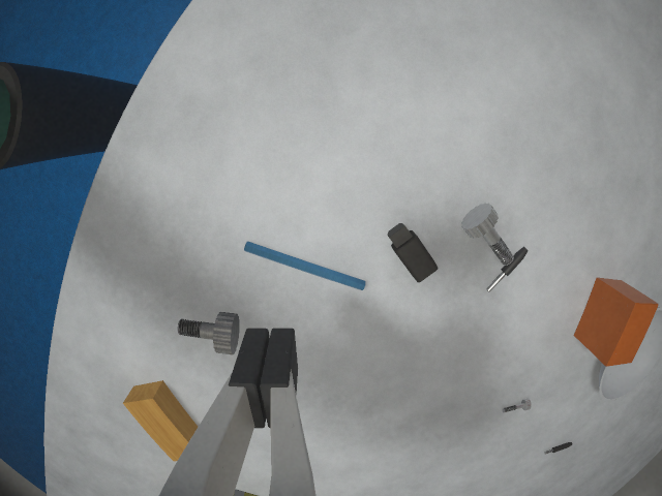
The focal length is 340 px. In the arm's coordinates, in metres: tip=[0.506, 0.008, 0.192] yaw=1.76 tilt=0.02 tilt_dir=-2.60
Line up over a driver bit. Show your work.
Driver bit: pixel (304, 266)
Spot straight below the gripper: (291, 263)
Error right in the picture ~ 0.008 m
Error up in the picture ~ -0.002 m
Picture right, in the arm's axes = (cos(yaw), sin(yaw)) = (cos(1.76), sin(1.76)) = (-0.188, 0.982)
Picture up, in the arm's axes = (-sin(yaw), cos(yaw)) = (-0.982, -0.188)
Move = error right * picture right + error up * picture up = 0.008 * (-0.188, 0.982) + (-0.002) * (-0.982, -0.188) = (0.000, 0.008) m
Target = tip + move = (0.506, 0.008) + (0.000, 0.008) = (0.506, 0.016) m
Distance to move = sqrt(0.000**2 + 0.008**2) = 0.008 m
Already lined up (within 0.02 m)? 0.008 < 0.02, so yes
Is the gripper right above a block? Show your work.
Block: pixel (161, 416)
Spot straight below the gripper: (291, 263)
Error right in the picture ~ -0.122 m
Error up in the picture ~ -0.130 m
Picture right, in the arm's axes = (cos(yaw), sin(yaw)) = (cos(1.76), sin(1.76)) = (-0.188, 0.982)
Picture up, in the arm's axes = (-sin(yaw), cos(yaw)) = (-0.982, -0.188)
Move = error right * picture right + error up * picture up = -0.122 * (-0.188, 0.982) + (-0.130) * (-0.982, -0.188) = (0.151, -0.095) m
Target = tip + move = (0.506, 0.008) + (0.151, -0.095) = (0.657, -0.087) m
Distance to move = sqrt(0.151**2 + (-0.095)**2) = 0.178 m
Lined up (within 0.02 m)? 0.178 >= 0.02, so no
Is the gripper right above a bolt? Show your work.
Bolt: pixel (219, 332)
Spot straight below the gripper: (291, 263)
Error right in the picture ~ -0.048 m
Error up in the picture ~ -0.040 m
Picture right, in the arm's axes = (cos(yaw), sin(yaw)) = (cos(1.76), sin(1.76)) = (-0.188, 0.982)
Picture up, in the arm's axes = (-sin(yaw), cos(yaw)) = (-0.982, -0.188)
Move = error right * picture right + error up * picture up = -0.048 * (-0.188, 0.982) + (-0.040) * (-0.982, -0.188) = (0.048, -0.040) m
Target = tip + move = (0.506, 0.008) + (0.048, -0.040) = (0.554, -0.032) m
Distance to move = sqrt(0.048**2 + (-0.040)**2) = 0.062 m
Lined up (within 0.02 m)? 0.062 >= 0.02, so no
